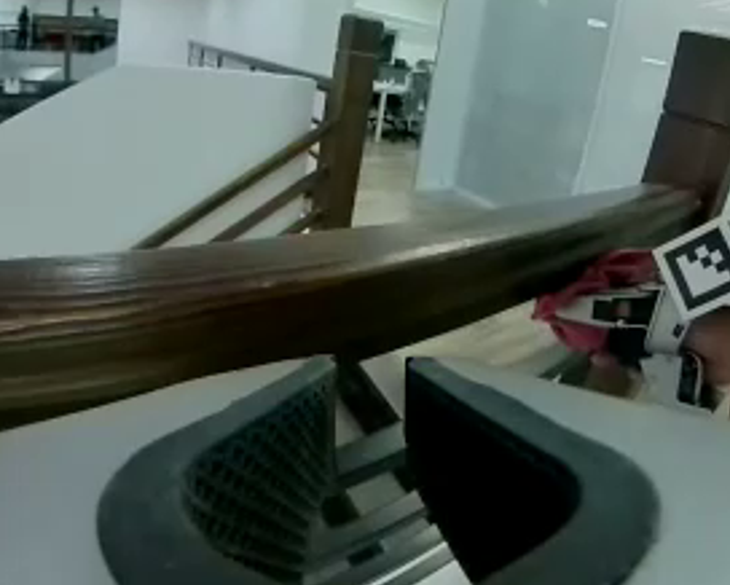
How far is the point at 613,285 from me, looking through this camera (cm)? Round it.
around 37 centimetres

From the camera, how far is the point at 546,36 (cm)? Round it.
around 258 centimetres

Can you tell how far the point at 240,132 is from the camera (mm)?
around 1642 millimetres

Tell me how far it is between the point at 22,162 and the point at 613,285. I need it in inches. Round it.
around 75 inches

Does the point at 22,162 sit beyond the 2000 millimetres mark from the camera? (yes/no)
no

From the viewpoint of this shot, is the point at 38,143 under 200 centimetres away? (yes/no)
yes

